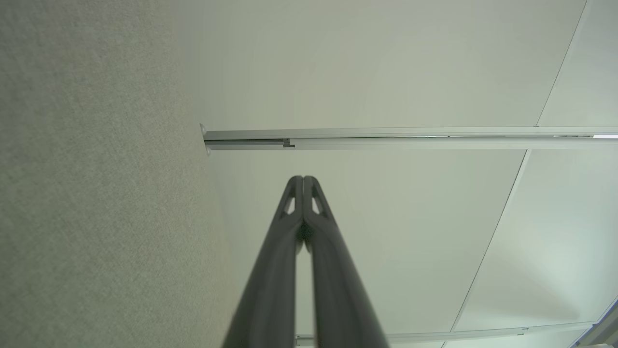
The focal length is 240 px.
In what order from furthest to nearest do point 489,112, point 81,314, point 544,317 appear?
point 544,317 > point 489,112 > point 81,314

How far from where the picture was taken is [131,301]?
20.4 centimetres

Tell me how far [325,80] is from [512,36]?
1.618 feet

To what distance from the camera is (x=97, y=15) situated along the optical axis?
180 millimetres

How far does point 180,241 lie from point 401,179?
2.175 ft

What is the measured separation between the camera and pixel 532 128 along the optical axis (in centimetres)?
67.6

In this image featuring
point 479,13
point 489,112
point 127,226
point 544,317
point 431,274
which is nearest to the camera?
point 127,226

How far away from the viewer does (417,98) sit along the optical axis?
667mm

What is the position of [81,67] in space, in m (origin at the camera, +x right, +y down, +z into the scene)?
(-0.166, -0.071, 0.165)

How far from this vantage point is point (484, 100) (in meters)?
0.663

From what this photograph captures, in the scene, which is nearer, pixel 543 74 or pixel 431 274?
pixel 543 74

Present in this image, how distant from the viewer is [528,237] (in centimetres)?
84.4

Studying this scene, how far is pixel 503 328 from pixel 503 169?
3.103ft

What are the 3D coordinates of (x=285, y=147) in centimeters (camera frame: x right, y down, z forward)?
(-7.3, -5.5, 73.3)

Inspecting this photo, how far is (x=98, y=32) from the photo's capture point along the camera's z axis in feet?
0.592

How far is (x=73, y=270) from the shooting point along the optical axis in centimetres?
15.2

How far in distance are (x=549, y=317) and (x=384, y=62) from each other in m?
1.486

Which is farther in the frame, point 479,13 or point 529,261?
point 529,261

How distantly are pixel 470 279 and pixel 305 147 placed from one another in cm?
88.8

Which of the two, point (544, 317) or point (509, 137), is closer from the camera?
point (509, 137)

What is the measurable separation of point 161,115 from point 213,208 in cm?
20.1

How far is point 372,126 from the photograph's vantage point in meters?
0.705

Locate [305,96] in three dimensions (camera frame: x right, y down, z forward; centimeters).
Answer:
(-0.9, -19.3, 66.5)
